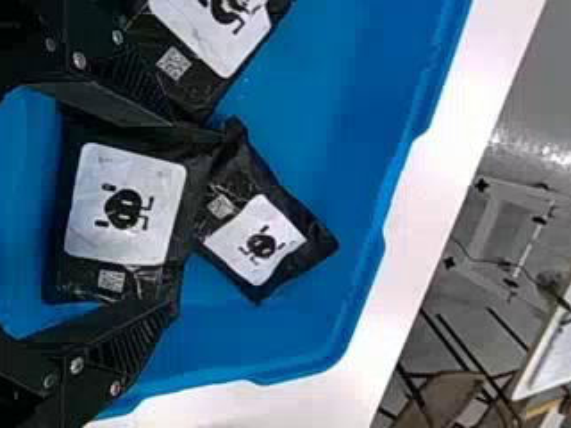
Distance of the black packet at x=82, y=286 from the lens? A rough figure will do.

22 centimeters

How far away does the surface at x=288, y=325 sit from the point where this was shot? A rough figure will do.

33 centimeters

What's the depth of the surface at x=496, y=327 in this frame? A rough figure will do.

235 centimeters

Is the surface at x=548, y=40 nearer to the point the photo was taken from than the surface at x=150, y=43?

no

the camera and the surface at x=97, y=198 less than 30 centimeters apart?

yes

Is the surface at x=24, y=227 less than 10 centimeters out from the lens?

no

